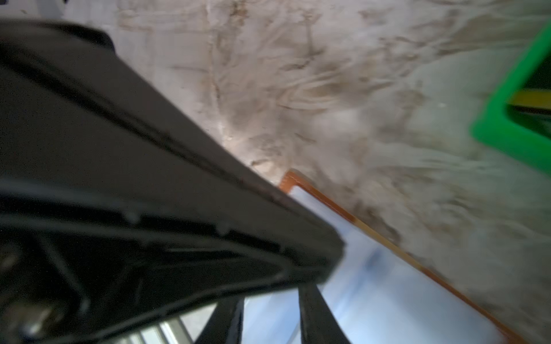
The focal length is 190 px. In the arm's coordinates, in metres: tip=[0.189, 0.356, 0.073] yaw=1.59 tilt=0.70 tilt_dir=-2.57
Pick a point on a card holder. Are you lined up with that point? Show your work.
Card holder: pixel (372, 297)
Going straight down, the gripper lands at: (302, 251)
Offset right in the image ≈ 0.047 m
Offset up in the image ≈ -0.023 m
Image right, in the arm's axes = (cos(yaw), sin(yaw)) = (cos(1.59), sin(1.59)) = (-0.019, 1.000)
Image up, in the arm's axes = (-sin(yaw), cos(yaw)) = (-1.000, -0.019)
Move = offset right × image right + offset up × image up = 0.047 × (-0.019, 1.000) + (-0.023) × (-1.000, -0.019) = (0.022, 0.047) m
Target = tip + move = (0.189, 0.356) + (0.022, 0.047) = (0.211, 0.403) m
Length of the move = √(0.022² + 0.047²) = 0.052 m
Lined up (within 0.02 m)? 0.052 ≥ 0.02, so no
